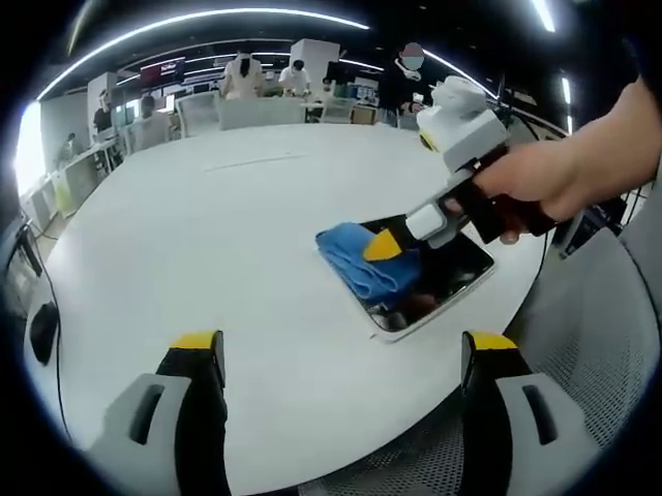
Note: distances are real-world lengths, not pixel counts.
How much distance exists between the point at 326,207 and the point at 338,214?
0.105 feet

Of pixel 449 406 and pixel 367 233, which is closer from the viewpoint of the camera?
pixel 449 406

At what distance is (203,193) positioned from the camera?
41.0 cm

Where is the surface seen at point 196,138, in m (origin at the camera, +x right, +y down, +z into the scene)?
(-0.715, -0.543, 0.823)

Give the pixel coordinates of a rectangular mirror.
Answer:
[455,277]

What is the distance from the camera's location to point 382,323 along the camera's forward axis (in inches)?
7.81

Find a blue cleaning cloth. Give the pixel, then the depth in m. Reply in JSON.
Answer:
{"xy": [362, 258], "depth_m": 0.227}

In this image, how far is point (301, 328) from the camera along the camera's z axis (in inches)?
7.61

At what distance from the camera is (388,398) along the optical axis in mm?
143

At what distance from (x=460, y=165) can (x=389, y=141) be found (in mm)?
870

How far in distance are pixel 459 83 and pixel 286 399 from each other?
0.286 metres

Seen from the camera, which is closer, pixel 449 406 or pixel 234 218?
pixel 449 406

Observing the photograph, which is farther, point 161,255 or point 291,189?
point 291,189

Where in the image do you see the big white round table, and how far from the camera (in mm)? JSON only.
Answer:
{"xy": [207, 238], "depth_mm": 286}

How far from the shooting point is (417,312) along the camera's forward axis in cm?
21.1

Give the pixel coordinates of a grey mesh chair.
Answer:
[590, 341]

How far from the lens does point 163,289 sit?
201 mm

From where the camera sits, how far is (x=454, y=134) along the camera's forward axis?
135 millimetres

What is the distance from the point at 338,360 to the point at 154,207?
0.503 metres

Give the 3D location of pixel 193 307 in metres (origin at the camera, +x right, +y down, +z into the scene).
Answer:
(-0.156, 0.064, 0.192)

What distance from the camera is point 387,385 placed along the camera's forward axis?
0.499ft
